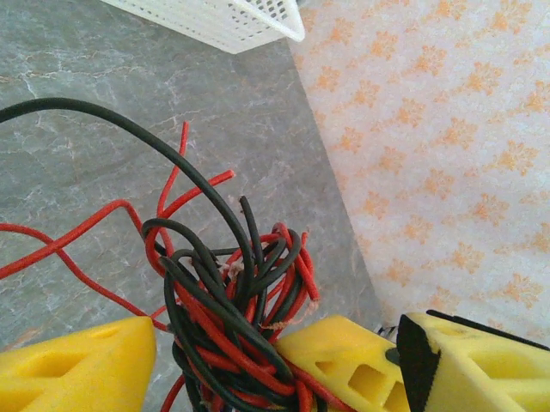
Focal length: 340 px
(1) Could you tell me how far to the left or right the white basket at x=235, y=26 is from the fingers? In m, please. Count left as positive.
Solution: +0.049
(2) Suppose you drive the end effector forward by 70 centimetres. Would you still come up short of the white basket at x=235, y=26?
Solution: no
